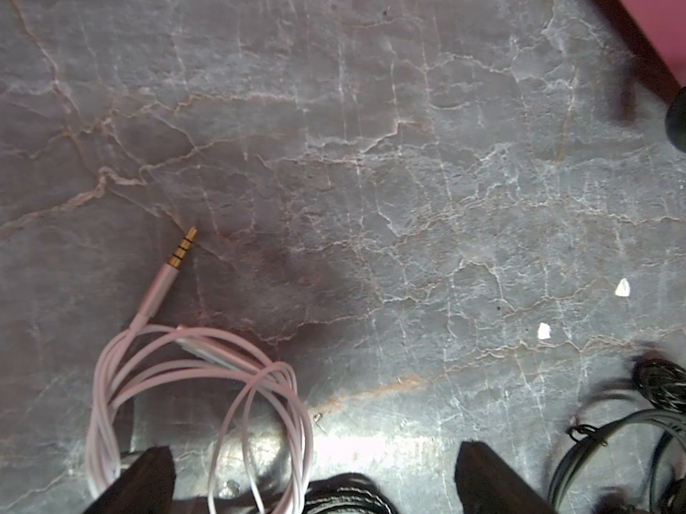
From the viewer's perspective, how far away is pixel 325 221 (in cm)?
13.5

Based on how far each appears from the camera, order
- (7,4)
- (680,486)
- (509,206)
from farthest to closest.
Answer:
1. (680,486)
2. (509,206)
3. (7,4)

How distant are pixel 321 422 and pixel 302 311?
0.041 meters

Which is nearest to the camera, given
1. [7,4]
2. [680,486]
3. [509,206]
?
[7,4]

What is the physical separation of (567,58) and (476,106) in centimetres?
5.2

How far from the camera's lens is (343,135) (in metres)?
0.136

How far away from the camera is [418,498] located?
0.491 feet

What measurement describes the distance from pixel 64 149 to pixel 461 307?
0.154 m

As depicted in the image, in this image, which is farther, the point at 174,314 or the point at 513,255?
the point at 513,255

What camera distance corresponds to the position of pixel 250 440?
12.8cm

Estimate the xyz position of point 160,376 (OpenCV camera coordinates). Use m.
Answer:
(-0.057, 0.035, 0.108)

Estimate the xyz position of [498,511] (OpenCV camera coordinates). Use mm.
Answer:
(32, 50, 78)

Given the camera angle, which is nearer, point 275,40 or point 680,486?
point 275,40

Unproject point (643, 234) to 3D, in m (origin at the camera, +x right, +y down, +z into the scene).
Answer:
(0.143, -0.010, 0.184)

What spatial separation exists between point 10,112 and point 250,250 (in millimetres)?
83

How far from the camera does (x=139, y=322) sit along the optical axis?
0.109 meters

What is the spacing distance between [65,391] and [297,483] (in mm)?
81

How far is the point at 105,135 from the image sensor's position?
11.2 centimetres

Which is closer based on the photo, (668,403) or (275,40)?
(275,40)

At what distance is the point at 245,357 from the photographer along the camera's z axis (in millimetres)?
121

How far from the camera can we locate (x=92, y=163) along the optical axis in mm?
111

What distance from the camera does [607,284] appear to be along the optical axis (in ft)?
0.583

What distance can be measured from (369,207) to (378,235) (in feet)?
0.036
